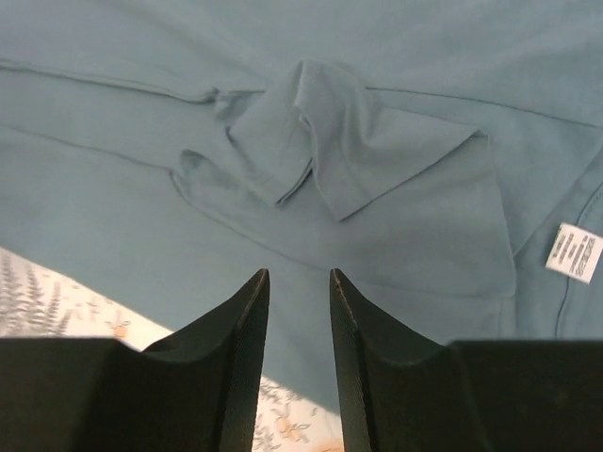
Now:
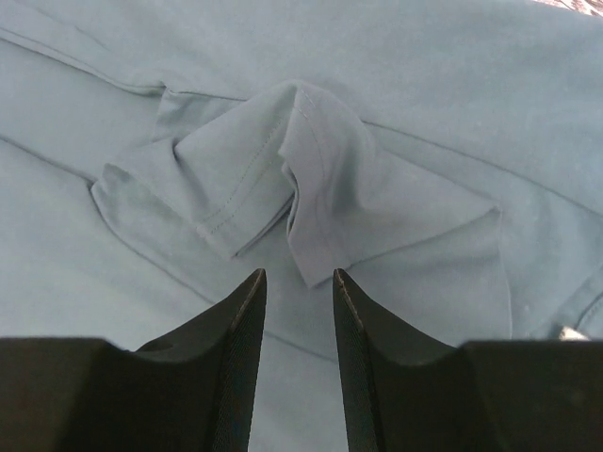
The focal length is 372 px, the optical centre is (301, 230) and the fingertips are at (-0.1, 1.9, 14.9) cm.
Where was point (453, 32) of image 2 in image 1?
[429, 6]
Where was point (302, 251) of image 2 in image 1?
[327, 189]
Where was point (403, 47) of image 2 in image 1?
[391, 26]
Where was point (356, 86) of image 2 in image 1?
[358, 62]
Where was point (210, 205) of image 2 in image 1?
[256, 168]
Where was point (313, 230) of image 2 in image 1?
[334, 174]
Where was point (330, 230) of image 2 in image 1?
[348, 173]
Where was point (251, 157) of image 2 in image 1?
[281, 125]
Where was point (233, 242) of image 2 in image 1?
[276, 194]
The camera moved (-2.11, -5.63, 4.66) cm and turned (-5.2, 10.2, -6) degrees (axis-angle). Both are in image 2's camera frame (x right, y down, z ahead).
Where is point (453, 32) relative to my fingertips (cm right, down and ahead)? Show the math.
Same point in image 1: (429, 6)
Lens distortion: small
Corrected for the turn = (429, 6) rotated by (5.2, -10.2, 6) degrees = (388, -18)
Parallax in x = 388 - 453 = -65 px
Pixels from centre = 388 - 301 = 87 px
Depth = (focal length * move right - pixels from centre * move ahead) / parallax = (372 * (-2.11) - 87 * 4.66) / (-65) = (-784.92 - 405.42) / (-65) = -1190.34 / (-65) = 18.3 cm
Right of the camera ~ 7.6 cm
Down from the camera ~ -9.9 cm
Offset = (right, down, depth) - fingertips = (7.6, -9.9, 18.3) - (-0.1, 1.9, 14.9) = (7.7, -11.8, 3.4) cm
Would closing now pinch that exact spot? no
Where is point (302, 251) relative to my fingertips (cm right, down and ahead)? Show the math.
Same point in image 1: (327, 189)
Lens distortion: small
Corrected for the turn = (327, 189) rotated by (5.2, -10.2, 6) degrees = (267, 154)
Parallax in y = 154 - 251 = -97 px
Pixels from centre = 154 - 230 = -76 px
Depth = (focal length * move down - pixels from centre * move ahead) / parallax = (372 * (-5.63) - (-76) * 4.66) / (-97) = (-2094.36 - (-354.16)) / (-97) = -1740.2 / (-97) = 17.9 cm
Right of the camera = (x - centre x) * depth / focal length = (302 - 301) * 17.9 / 372 = 0.0 cm
Down from the camera = (y - centre y) * depth / focal length = (251 - 230) * 17.9 / 372 = 1.0 cm
Offset = (right, down, depth) - fingertips = (0.0, 1.0, 17.9) - (-0.1, 1.9, 14.9) = (0.1, -0.9, 3.0) cm
Would closing now pinch that exact spot? no
